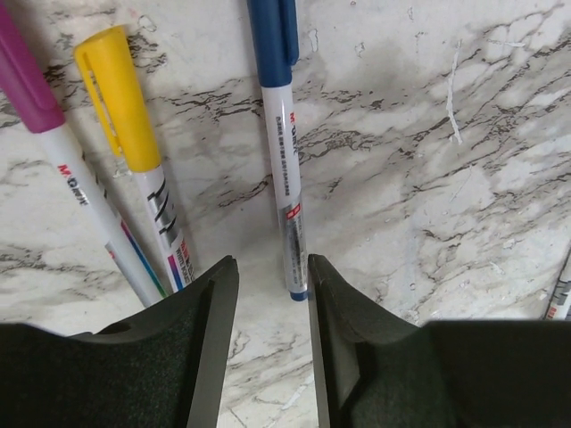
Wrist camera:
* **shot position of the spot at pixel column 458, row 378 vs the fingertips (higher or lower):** Lower
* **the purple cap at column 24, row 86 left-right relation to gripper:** Left
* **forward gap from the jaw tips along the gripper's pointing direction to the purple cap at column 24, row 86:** 0.7 cm
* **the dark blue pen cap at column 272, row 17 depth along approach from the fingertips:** 2.7 cm
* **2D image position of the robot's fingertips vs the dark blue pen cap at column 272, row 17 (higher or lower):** Lower
